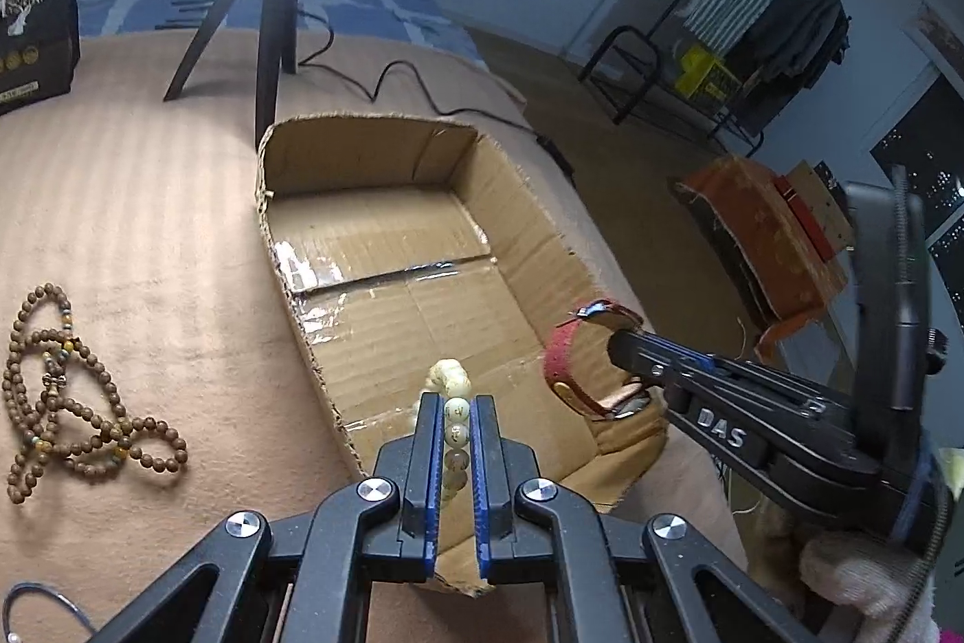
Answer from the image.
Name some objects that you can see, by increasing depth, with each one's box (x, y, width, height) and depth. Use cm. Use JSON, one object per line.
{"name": "white pearl", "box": [444, 448, 25, 22], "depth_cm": 12.0}
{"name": "white pearl", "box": [444, 424, 25, 24], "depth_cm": 12.1}
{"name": "white pearl", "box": [445, 397, 25, 28], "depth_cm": 12.3}
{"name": "white pearl", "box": [442, 374, 29, 26], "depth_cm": 12.8}
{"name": "white pearl bracelet", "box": [424, 359, 47, 146], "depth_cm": 12.8}
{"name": "cardboard box", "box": [257, 116, 409, 478], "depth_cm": 28.0}
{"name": "orange cloth", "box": [682, 155, 165, 205], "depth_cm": 110.1}

